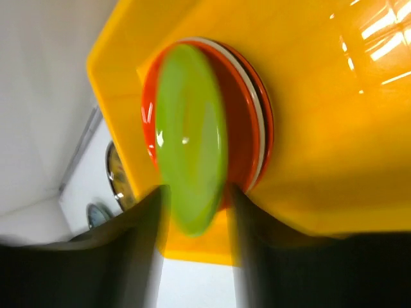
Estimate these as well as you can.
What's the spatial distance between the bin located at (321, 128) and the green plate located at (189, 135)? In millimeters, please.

Roughly 97 mm

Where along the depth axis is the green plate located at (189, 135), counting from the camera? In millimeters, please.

Roughly 177 mm

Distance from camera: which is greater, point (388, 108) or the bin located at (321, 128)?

The bin located at (321, 128)

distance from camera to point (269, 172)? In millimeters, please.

Roughly 230 mm

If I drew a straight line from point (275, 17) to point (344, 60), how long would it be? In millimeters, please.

Roughly 61 mm

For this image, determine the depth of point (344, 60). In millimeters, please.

Roughly 165 mm

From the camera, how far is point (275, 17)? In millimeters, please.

Roughly 188 mm

